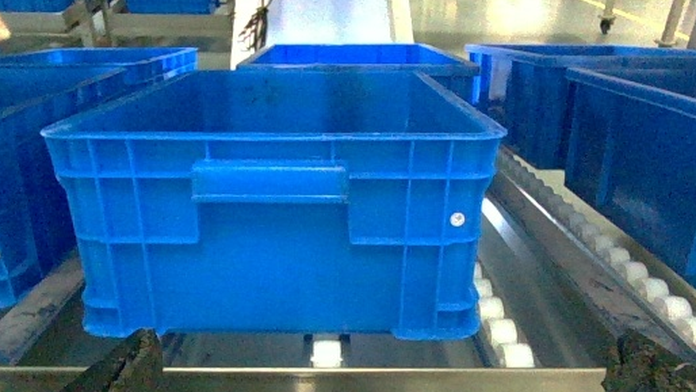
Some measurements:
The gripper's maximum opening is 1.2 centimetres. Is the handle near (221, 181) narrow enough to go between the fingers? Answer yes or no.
No.
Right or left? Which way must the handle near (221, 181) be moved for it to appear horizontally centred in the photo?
Right.
